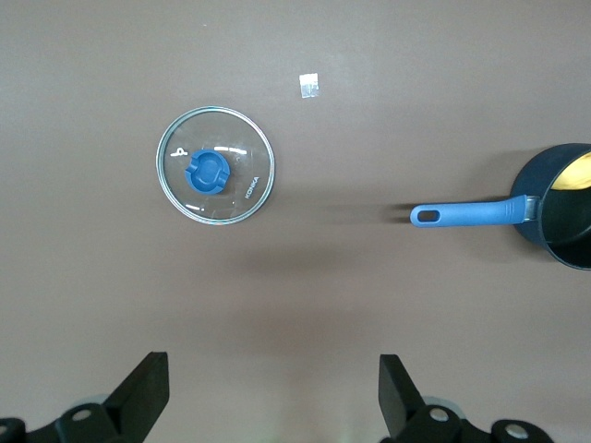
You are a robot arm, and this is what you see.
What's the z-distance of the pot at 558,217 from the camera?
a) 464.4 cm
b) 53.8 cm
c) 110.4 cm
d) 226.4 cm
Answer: b
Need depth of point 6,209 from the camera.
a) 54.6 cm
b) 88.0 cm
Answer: a
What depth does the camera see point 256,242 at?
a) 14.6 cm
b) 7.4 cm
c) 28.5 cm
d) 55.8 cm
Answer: d
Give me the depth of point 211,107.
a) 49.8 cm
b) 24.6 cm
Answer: a
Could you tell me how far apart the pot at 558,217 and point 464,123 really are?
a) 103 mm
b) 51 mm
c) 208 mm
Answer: c
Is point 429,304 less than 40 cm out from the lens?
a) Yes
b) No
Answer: b
